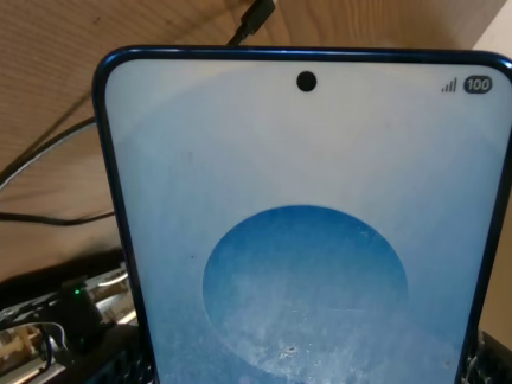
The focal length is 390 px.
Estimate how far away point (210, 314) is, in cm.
8.1
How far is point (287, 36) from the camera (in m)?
0.290
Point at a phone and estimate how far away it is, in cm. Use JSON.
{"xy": [312, 164], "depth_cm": 6.8}
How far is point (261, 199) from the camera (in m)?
0.071
